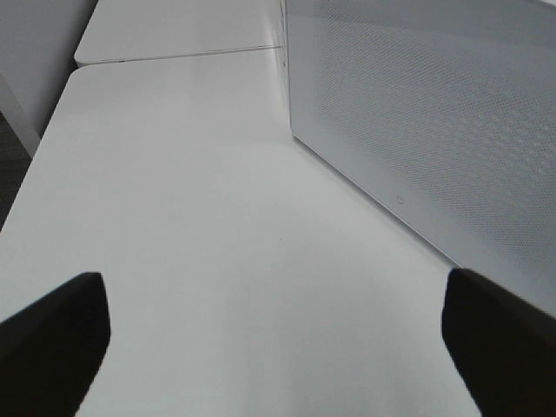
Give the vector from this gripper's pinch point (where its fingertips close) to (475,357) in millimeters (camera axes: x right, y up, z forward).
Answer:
(49, -9, -15)

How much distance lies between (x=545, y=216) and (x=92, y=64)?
0.669 m

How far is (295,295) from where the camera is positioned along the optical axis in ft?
1.302

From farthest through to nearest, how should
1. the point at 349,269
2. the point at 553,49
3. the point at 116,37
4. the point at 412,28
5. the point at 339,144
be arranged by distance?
1. the point at 116,37
2. the point at 339,144
3. the point at 349,269
4. the point at 412,28
5. the point at 553,49

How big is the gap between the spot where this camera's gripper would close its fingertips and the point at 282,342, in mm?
267

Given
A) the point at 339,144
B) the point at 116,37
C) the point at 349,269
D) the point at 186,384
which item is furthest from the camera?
the point at 116,37

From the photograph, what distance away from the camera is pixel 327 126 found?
0.465 m

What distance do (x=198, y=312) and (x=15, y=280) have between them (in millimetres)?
198

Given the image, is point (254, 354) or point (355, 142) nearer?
point (254, 354)

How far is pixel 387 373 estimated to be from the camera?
34.5 cm

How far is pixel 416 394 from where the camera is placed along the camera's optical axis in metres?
0.332

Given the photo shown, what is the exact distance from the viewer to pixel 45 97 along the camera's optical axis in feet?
2.135

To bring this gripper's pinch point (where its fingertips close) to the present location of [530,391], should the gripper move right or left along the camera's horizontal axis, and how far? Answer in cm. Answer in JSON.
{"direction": "right", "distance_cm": 5.0}

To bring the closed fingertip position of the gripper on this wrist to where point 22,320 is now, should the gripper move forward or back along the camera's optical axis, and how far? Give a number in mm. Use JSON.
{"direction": "back", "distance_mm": 31}

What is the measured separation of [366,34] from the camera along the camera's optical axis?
34.9 cm

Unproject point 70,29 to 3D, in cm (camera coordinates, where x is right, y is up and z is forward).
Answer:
(-36.2, 28.1, 76.2)

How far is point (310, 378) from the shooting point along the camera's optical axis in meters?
0.347

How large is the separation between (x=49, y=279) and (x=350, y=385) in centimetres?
30.7

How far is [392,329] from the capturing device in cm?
36.8

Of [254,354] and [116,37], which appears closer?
[254,354]

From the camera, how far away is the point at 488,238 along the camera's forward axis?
0.352 m

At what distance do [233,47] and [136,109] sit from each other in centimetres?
19.3

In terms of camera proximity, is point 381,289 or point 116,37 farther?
point 116,37

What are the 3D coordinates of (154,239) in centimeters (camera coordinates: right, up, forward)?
(-12.9, -5.3, 45.4)

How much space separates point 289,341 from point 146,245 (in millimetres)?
183

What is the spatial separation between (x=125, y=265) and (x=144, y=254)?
0.068 feet

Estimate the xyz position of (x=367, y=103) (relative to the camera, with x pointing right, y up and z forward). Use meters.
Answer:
(0.083, 0.078, 0.389)
